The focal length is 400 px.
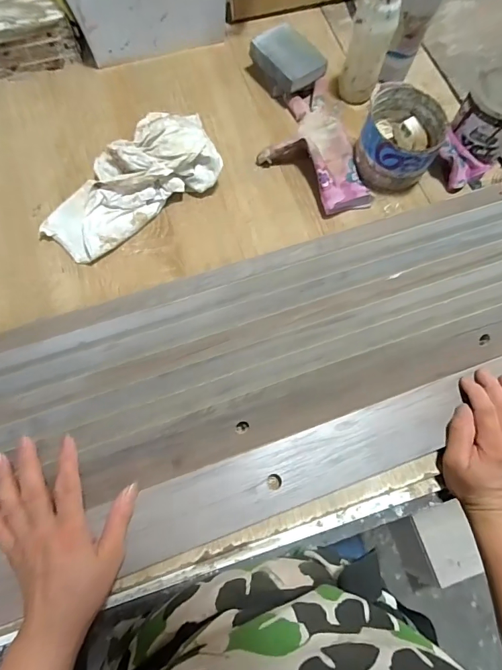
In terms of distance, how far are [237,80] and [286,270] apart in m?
0.369

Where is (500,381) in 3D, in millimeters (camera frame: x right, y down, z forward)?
(274, 51, 440)

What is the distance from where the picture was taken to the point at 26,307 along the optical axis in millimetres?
481

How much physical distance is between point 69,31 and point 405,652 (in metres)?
0.797

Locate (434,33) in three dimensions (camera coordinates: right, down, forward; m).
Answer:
(0.314, -0.516, 0.684)

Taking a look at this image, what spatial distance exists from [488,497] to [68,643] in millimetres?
395

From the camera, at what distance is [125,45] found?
59.9 centimetres

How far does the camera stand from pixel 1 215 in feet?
1.698

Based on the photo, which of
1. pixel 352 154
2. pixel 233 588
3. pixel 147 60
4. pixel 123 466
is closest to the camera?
pixel 233 588

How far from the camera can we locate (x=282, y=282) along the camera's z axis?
0.447 metres

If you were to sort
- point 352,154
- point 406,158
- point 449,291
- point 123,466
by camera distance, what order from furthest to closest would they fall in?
point 352,154
point 406,158
point 449,291
point 123,466

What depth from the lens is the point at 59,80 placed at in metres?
0.598

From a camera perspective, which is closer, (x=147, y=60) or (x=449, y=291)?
(x=449, y=291)

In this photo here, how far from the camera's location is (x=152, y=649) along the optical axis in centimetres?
32.2

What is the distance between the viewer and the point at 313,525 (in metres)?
0.418

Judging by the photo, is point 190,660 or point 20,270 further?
point 20,270

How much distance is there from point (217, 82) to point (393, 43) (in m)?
0.261

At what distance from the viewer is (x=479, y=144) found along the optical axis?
1.763ft

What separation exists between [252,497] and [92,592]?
0.159 m

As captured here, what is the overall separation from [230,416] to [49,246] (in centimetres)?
32.5

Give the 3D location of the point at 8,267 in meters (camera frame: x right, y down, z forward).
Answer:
(-0.300, -0.084, 0.495)

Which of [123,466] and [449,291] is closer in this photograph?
[123,466]

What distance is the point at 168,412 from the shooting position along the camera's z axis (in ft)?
1.276
